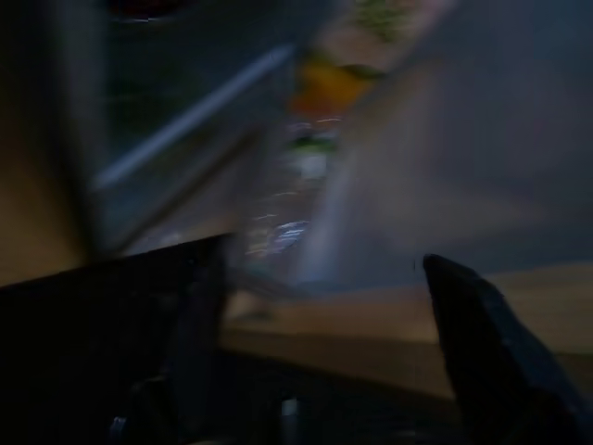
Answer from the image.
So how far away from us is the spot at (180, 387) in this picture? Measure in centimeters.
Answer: 7.9
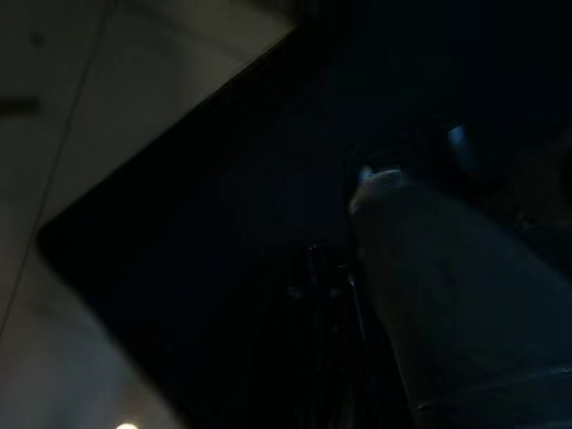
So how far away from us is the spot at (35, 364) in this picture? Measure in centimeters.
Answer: 83.9
